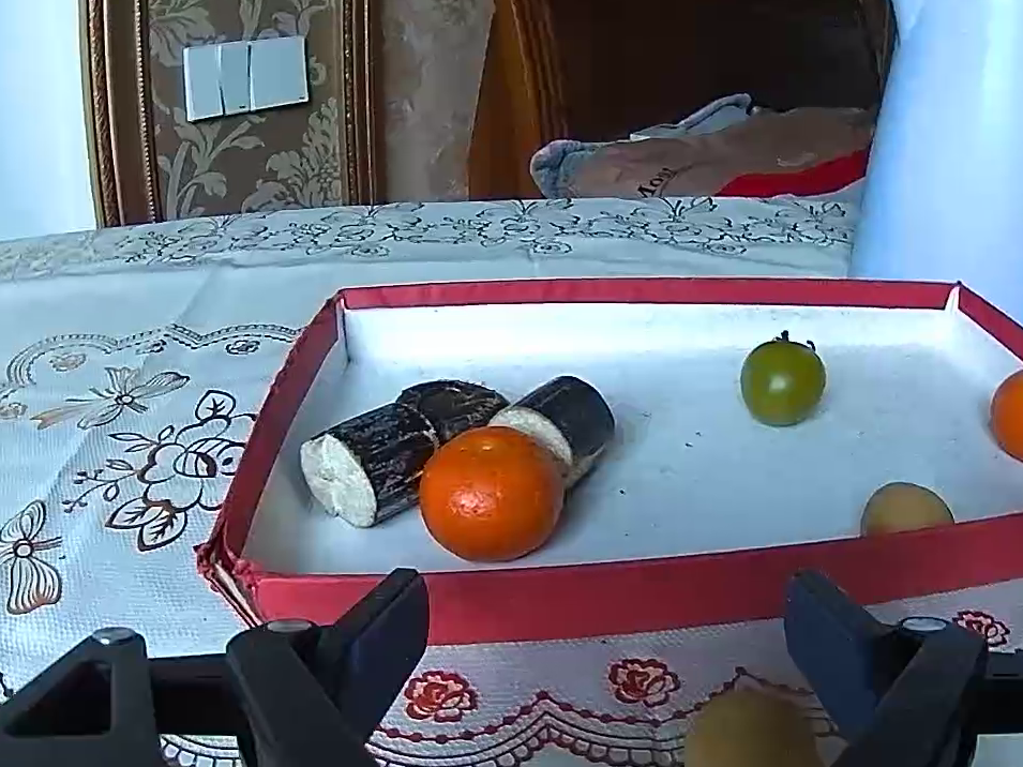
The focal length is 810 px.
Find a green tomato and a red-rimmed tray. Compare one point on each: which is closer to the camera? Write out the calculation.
Green tomato: pixel (783, 381), depth ≈ 30.7 cm
Red-rimmed tray: pixel (617, 601), depth ≈ 20.4 cm
Depths: 20.4 < 30.7
Closer to the camera: red-rimmed tray
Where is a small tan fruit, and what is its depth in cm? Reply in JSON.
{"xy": [906, 510], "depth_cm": 23.3}
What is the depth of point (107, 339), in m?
0.38
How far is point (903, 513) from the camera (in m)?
0.23
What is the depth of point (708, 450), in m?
0.30
